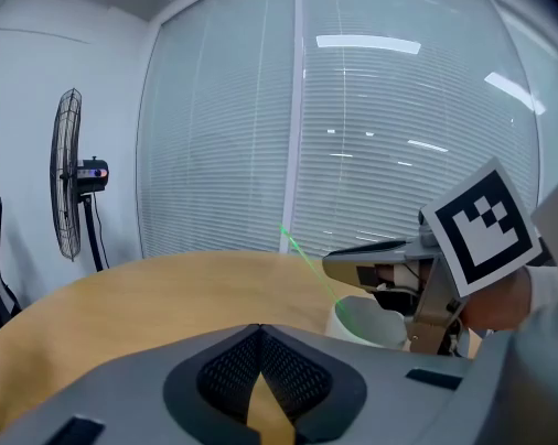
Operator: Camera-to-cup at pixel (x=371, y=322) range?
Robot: 196 millimetres
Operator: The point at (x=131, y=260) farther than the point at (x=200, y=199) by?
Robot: 287 millimetres
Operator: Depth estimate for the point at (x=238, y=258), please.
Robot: 545 millimetres
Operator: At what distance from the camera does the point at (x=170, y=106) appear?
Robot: 790 millimetres
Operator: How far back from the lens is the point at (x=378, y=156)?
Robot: 534 millimetres
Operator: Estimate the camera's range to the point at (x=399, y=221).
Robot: 535 millimetres
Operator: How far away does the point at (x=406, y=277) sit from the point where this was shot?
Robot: 120 millimetres
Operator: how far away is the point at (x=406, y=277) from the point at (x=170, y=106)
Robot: 1257 millimetres
